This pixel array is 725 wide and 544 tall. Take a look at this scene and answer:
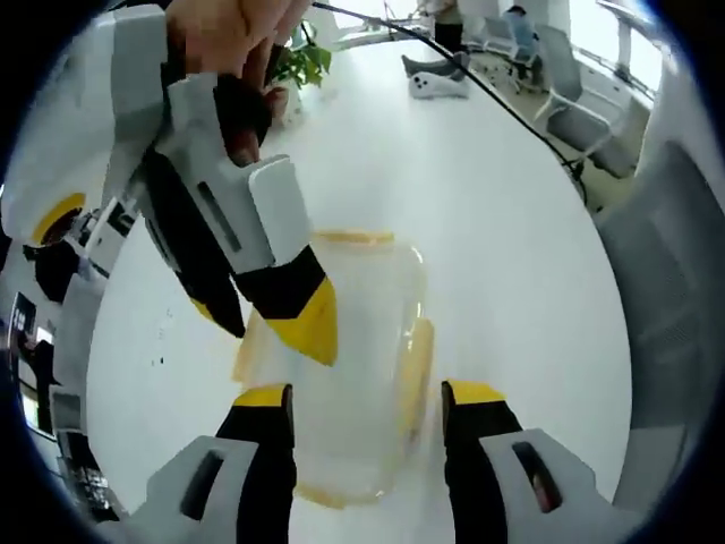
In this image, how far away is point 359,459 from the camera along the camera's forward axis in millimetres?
153

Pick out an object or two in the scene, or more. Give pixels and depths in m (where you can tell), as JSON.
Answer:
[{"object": "clear plastic food container", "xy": [351, 374]}, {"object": "yellow latch", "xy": [414, 363], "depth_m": 0.185}, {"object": "wide white counter", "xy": [510, 227], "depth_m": 0.224}]

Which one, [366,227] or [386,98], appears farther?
[386,98]

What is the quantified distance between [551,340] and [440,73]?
592 millimetres

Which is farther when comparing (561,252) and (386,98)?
(386,98)

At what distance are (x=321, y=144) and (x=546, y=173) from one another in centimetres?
37.2

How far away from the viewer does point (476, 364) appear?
0.566 feet

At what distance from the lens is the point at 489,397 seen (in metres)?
0.079

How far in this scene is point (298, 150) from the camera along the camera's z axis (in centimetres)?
39.2

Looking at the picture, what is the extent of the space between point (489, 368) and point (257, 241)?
0.617 feet

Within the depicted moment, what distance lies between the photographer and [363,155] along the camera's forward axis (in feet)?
1.096

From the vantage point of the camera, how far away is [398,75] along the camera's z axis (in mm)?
532

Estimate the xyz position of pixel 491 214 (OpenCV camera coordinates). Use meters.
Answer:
(0.135, -0.064, 0.237)

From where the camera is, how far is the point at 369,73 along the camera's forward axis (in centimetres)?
59.8

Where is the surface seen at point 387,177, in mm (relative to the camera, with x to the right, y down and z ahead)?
(25, -125, 297)

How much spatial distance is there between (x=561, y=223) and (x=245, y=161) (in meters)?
0.304

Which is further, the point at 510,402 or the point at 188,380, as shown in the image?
the point at 188,380

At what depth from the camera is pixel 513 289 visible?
19.4 centimetres
